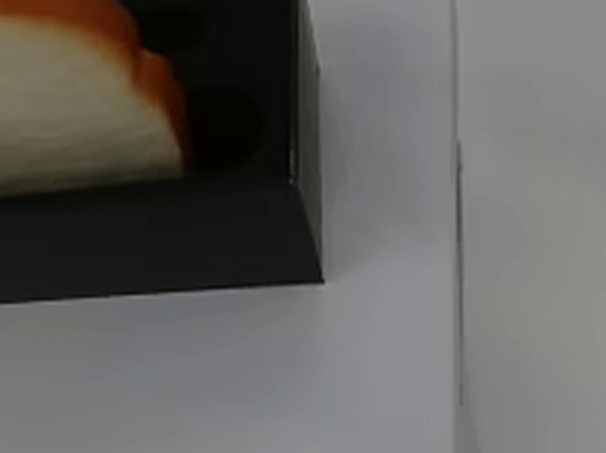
Need to know the nearer one: point (338, 59) or the white box at (218, 413). The white box at (218, 413).
distance camera point (584, 200) 43.3 centimetres.
How far is the black holder at (71, 244) from where the picture was taken? 28.6 centimetres.
Report the point-to-point distance between the black holder at (71, 244) and the white box at (218, 413). 7.6 centimetres.
